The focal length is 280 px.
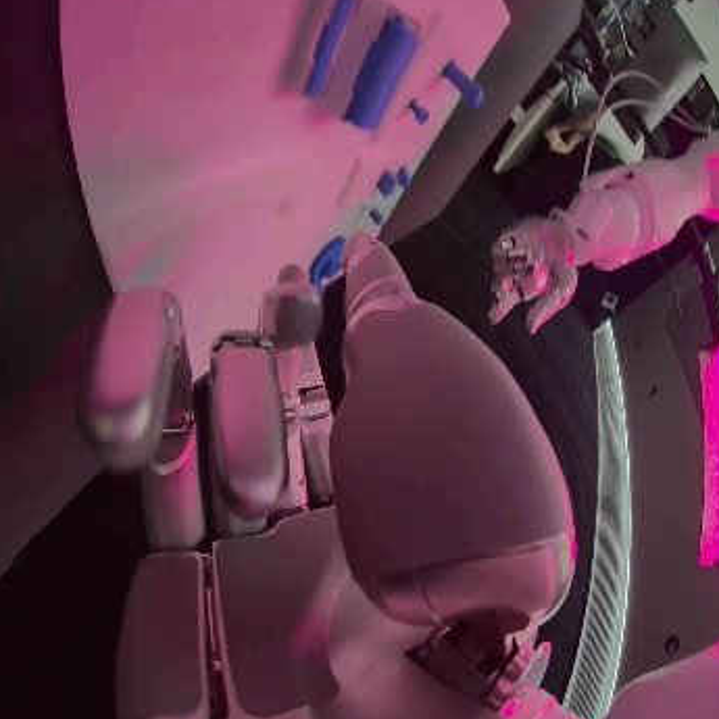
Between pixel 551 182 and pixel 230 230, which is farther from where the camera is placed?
pixel 551 182

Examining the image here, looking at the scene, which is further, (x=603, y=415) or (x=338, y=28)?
(x=603, y=415)

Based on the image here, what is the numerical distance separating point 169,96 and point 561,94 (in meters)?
1.92

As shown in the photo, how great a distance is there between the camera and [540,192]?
213.9cm

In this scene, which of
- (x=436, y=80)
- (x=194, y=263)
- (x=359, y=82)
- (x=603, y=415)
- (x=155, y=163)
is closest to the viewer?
(x=155, y=163)

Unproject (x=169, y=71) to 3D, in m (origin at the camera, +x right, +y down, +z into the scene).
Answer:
(-0.076, -0.091, 0.072)

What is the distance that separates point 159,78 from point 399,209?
1.411ft

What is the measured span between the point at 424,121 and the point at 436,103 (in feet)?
0.22

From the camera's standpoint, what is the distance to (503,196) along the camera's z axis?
2.26 metres

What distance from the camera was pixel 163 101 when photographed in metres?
0.08

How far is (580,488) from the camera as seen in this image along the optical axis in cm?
143.2

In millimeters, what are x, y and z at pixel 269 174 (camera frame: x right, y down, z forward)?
(-61, -101, 168)

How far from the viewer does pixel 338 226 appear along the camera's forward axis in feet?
1.05

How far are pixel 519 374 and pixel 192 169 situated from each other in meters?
1.56

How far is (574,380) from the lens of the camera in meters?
1.82

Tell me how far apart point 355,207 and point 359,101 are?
0.566 feet

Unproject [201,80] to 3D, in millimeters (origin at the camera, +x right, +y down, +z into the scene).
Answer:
(-69, -97, 86)

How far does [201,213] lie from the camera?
0.476 feet

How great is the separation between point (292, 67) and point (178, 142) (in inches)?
2.71

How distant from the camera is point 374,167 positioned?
26.9 centimetres

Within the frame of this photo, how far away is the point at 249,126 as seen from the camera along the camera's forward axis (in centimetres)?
12.6

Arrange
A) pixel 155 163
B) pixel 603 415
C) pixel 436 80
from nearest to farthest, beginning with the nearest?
pixel 155 163
pixel 436 80
pixel 603 415

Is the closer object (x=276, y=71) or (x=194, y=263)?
(x=276, y=71)
